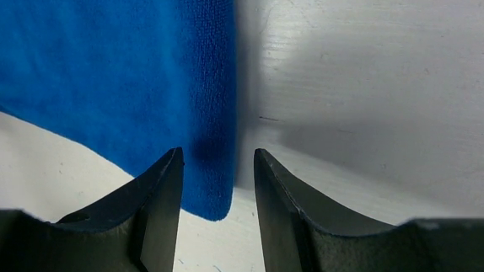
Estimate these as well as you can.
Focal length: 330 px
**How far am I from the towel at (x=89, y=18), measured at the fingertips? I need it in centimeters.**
10.0

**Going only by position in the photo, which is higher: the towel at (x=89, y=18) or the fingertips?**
the towel at (x=89, y=18)

